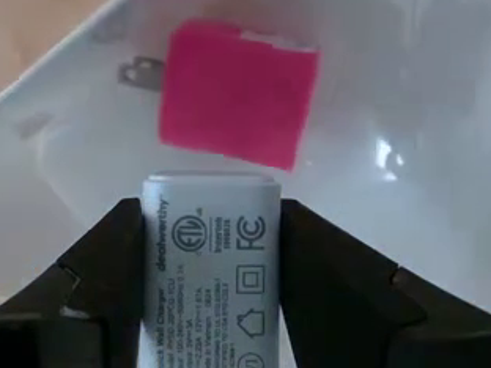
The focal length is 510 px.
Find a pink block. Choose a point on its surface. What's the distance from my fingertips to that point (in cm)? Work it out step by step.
Where the fingertips would meet: pixel (223, 228), depth ≈ 11.0 cm
Pink block: pixel (236, 95), depth ≈ 15.0 cm
Forward = object depth − fingertip depth = 15.0 − 11.0 = 4.0 cm
Right of the fingertips ≈ 0.8 cm
Down from the fingertips ≈ -3.2 cm
Total distance = √(forward² + right² + down²) = √(4.0² + 0.8² + (-3.2)²) = 5.2 cm
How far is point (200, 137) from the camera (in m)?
0.16
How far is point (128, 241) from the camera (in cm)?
8.3
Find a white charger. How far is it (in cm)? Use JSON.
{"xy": [208, 293], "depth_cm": 9.5}
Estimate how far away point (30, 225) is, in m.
0.22
